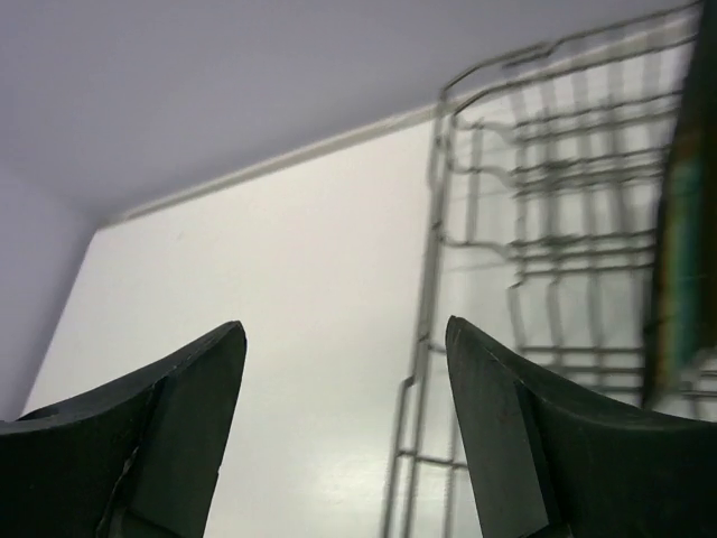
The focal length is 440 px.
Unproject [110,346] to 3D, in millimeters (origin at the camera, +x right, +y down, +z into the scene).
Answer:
(-364, 109, 638)

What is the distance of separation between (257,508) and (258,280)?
10.12 inches

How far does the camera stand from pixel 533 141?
455 mm

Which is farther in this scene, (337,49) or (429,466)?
(337,49)

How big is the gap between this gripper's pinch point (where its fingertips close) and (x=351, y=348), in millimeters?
303

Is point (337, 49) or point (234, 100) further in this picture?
point (234, 100)

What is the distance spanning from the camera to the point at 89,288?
0.744 metres

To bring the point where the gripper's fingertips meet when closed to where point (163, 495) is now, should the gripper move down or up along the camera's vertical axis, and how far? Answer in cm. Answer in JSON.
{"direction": "down", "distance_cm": 2.5}

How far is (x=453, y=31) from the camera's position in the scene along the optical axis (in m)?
0.493

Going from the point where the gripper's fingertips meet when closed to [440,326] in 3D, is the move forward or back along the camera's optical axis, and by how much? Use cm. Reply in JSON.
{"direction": "forward", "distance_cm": 26.3}

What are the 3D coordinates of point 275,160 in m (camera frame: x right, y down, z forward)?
(-0.130, -0.169, 0.672)

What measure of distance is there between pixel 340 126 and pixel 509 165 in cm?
26.4

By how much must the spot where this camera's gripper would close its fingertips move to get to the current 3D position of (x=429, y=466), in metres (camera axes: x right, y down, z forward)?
(0.061, 0.139, 0.210)

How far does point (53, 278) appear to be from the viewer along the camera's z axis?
0.757 meters

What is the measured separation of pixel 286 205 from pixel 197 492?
0.520 meters

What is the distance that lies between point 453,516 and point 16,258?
2.507 ft

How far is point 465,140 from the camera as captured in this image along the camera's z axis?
50.6 cm

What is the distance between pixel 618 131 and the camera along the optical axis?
0.414 meters

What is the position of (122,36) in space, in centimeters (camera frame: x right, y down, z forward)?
(-28.1, -27.8, 51.7)

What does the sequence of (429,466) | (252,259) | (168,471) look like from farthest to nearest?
(252,259)
(429,466)
(168,471)

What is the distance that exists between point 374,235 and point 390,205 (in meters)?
0.042

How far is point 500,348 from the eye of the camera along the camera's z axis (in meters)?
0.114

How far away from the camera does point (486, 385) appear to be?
0.105 meters

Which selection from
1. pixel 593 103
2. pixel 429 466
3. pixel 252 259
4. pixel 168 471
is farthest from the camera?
pixel 252 259

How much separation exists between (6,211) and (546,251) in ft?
2.657

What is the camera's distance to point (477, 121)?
51.1 centimetres

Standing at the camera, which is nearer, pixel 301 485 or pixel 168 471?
pixel 168 471
